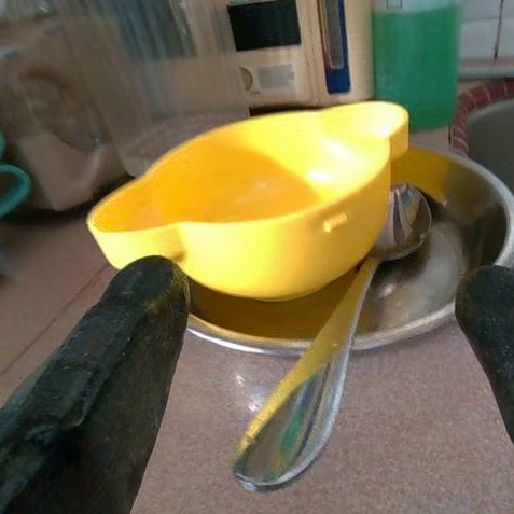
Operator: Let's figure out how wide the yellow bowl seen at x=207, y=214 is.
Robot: around 113 mm
